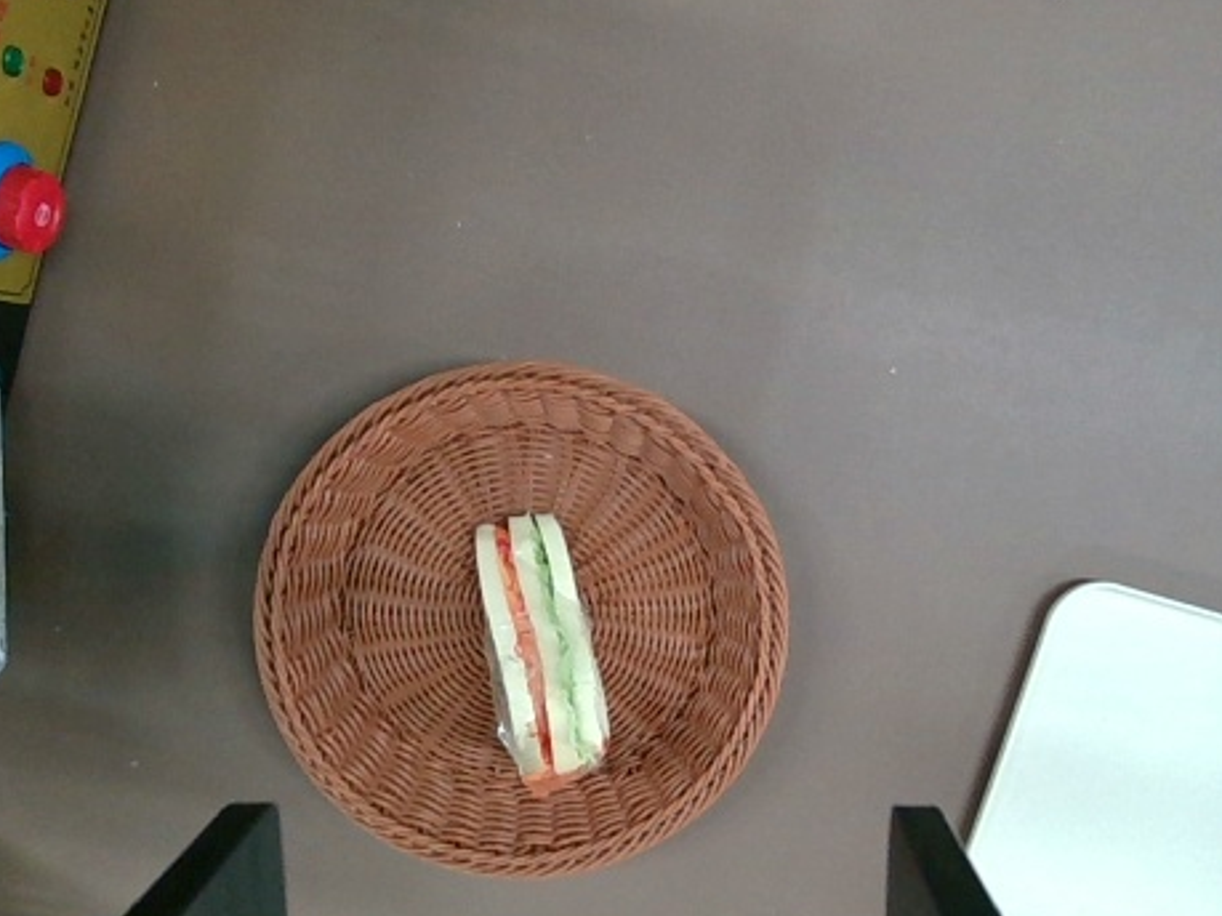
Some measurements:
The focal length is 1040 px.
Would a person carrying the sandwich @ <539, 651> over to the basket @ <344, 714> have to move it toward the right or the left side of the photo?
Answer:
left
Is the width of the basket @ <344, 714> shorter than 600 millimeters? Answer yes or no.
Answer:
yes
